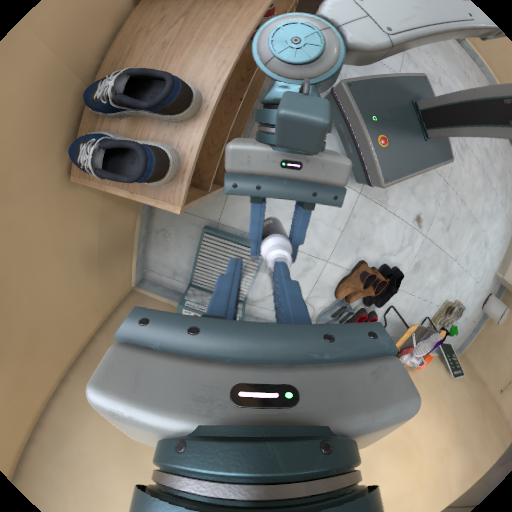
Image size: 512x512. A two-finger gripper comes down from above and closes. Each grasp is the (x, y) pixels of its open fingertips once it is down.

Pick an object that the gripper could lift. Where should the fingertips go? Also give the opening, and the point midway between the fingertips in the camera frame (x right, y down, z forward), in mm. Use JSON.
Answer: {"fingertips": [[117, 185], [127, 134]], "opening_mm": 90, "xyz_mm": [-228, -162, 261]}

